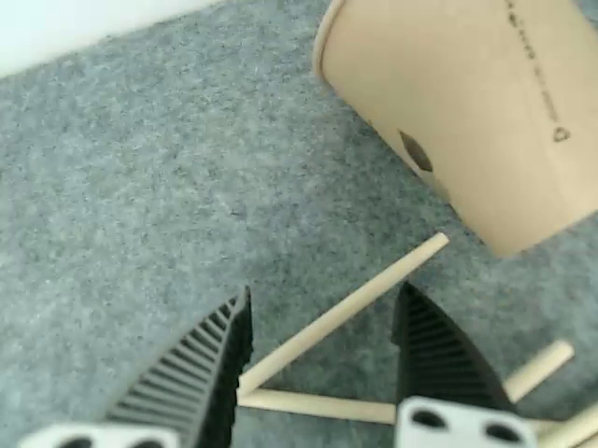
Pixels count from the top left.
When the spot at (231, 59) and the cup seen at (467, 113) are compared by distance to the camera, the closer is the cup seen at (467, 113).
When the spot at (392, 126) and the spot at (234, 378) are compared by distance to the camera, the closer is the spot at (234, 378).
When the spot at (505, 434) and the spot at (548, 44) are compared by distance to the camera, the closer is the spot at (505, 434).
When the spot at (377, 106) and the spot at (150, 47) are compared by distance to the camera, the closer is the spot at (377, 106).
From the spot at (505, 434) to the cup seen at (467, 113) it is 8 cm.
Measured point to point, the spot at (150, 47) and the spot at (548, 44) are 16 cm apart.
The straight-line distance between the spot at (377, 106) and the spot at (231, 59) is 8 cm.
